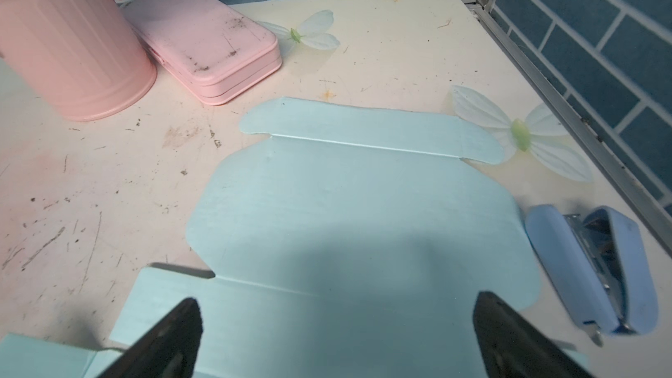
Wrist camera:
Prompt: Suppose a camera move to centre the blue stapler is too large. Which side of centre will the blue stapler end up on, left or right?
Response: left

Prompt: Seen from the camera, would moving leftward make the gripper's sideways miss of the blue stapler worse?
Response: yes

